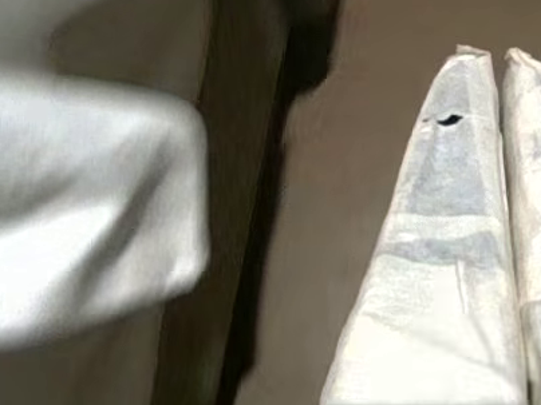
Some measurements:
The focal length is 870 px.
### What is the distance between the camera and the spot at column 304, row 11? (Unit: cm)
roughly 72.2 cm

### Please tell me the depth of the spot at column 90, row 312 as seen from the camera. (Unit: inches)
roughly 9.9 in

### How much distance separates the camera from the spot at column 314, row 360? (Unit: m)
roughly 0.760 m

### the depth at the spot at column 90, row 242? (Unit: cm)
roughly 24.2 cm

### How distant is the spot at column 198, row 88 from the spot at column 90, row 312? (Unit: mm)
roughly 219 mm

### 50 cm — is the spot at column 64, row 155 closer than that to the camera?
yes

